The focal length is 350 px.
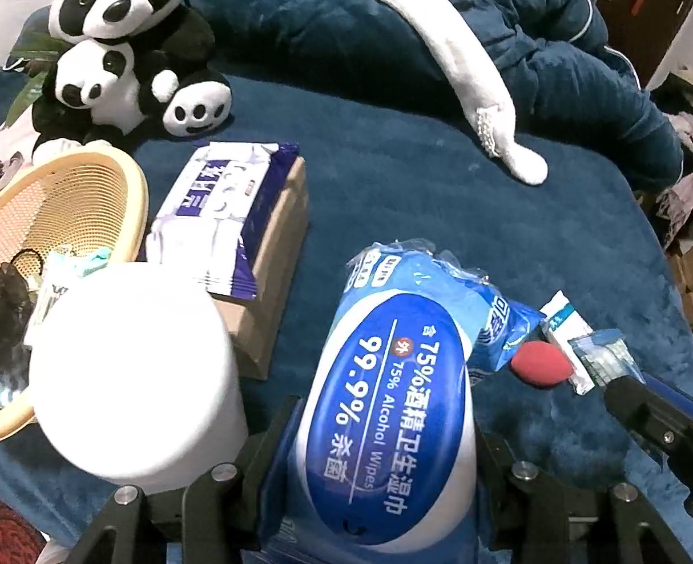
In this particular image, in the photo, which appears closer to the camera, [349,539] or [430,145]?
[349,539]

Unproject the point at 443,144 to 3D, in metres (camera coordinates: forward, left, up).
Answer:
(0.484, -0.140, 0.208)

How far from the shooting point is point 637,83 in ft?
2.103

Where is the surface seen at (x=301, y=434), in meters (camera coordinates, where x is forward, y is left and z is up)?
(0.088, 0.013, -0.040)

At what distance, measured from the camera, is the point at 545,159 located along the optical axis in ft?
1.696

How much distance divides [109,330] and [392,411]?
115 millimetres

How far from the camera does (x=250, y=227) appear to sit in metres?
0.210

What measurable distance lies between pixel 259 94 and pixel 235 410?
0.555m

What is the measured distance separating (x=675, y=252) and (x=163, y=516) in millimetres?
1801

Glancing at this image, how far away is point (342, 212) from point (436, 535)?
33.2cm

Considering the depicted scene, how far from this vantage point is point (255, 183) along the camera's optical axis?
0.723ft

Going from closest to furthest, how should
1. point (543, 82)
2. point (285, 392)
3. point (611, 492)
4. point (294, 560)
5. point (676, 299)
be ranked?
point (611, 492), point (294, 560), point (285, 392), point (676, 299), point (543, 82)

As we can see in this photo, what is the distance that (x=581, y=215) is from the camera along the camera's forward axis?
0.434 meters

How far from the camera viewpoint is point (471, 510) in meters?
0.074

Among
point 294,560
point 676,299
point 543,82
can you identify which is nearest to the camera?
point 294,560

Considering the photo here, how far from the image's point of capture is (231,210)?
0.671 feet

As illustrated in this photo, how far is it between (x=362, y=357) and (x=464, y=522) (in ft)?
0.174

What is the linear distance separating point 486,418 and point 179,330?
0.230m

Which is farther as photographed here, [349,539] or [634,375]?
[634,375]

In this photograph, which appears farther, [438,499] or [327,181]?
[327,181]

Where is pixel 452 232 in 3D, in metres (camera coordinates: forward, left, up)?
(0.371, -0.115, 0.056)

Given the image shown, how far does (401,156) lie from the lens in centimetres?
44.8

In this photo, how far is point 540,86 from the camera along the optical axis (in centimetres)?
48.4
